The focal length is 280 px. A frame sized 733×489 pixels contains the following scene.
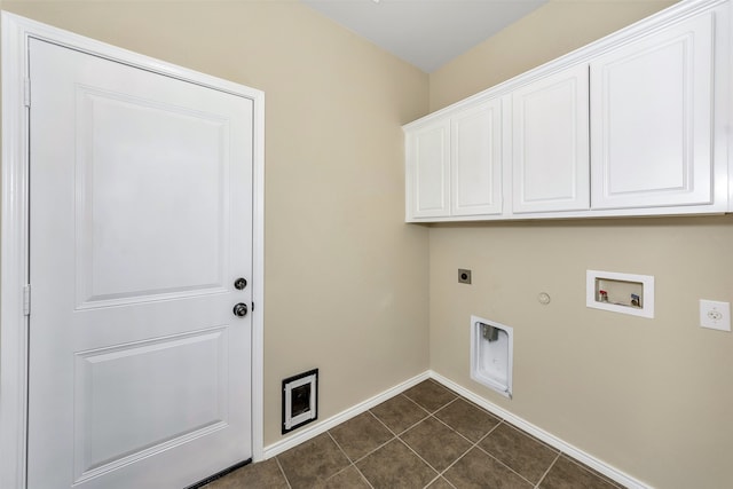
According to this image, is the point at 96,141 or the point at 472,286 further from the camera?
the point at 472,286

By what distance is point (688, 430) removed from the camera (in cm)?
129

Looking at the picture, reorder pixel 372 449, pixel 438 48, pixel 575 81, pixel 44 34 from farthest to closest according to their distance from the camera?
pixel 438 48 → pixel 372 449 → pixel 575 81 → pixel 44 34

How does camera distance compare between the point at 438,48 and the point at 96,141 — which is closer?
the point at 96,141

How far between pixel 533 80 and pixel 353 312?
5.85ft

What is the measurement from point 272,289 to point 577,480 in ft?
6.43

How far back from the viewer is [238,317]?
5.06ft

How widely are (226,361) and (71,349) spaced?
0.62 meters

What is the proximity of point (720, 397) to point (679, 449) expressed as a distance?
12.6 inches

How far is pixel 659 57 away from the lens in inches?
44.6

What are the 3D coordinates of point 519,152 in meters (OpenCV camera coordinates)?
(0.87, -0.52, 1.59)

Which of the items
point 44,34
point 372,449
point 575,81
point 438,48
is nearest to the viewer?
point 44,34

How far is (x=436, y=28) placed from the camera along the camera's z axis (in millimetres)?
1944

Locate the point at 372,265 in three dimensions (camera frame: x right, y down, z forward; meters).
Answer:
(0.05, 0.16, 2.12)

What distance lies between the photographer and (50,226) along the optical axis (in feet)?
3.63

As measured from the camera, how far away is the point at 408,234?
2348 millimetres

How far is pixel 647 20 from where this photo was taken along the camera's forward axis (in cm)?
114

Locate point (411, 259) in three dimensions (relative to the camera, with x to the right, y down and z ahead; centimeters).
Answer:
(39, 13, 238)

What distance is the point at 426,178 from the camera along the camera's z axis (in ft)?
6.99

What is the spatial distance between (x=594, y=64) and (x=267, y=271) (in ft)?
6.42

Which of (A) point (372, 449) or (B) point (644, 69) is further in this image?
(A) point (372, 449)

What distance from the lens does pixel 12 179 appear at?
103cm

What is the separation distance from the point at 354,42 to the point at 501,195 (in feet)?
4.88
